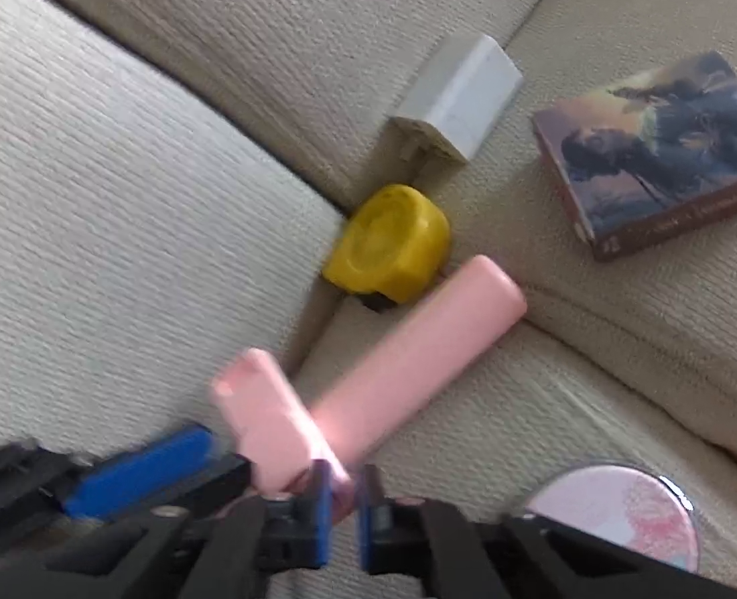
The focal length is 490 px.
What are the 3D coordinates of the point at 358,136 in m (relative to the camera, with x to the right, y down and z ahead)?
(-0.004, -0.071, 0.208)

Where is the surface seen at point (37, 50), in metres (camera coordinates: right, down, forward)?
(-0.103, -0.084, 0.120)

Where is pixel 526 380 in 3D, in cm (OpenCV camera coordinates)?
(5.6, 2.8, 17.0)

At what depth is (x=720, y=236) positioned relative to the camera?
144 mm

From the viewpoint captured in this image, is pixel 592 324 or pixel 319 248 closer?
pixel 592 324

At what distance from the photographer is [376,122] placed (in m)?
0.21

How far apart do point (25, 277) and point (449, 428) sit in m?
0.16

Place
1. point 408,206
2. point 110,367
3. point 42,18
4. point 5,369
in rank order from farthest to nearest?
point 408,206 > point 110,367 > point 5,369 > point 42,18

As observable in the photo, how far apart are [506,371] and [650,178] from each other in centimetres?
8.5

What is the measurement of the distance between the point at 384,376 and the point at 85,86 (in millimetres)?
145

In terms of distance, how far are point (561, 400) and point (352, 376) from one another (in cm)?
7.5

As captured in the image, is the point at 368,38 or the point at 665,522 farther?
the point at 368,38

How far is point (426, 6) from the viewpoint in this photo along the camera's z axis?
0.19m

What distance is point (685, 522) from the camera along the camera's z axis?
0.13 meters

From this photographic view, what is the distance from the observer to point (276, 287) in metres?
0.21

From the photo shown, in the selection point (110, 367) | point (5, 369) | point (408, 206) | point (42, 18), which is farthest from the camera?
point (408, 206)

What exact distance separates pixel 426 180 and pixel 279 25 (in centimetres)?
9.7

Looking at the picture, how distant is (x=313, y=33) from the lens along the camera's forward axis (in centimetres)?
17.2

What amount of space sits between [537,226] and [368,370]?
3.32 inches

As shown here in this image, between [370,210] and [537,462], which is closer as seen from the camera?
[537,462]

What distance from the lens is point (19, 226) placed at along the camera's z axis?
132 millimetres

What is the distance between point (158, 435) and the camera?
192 mm

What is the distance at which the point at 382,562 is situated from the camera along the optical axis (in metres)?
0.08
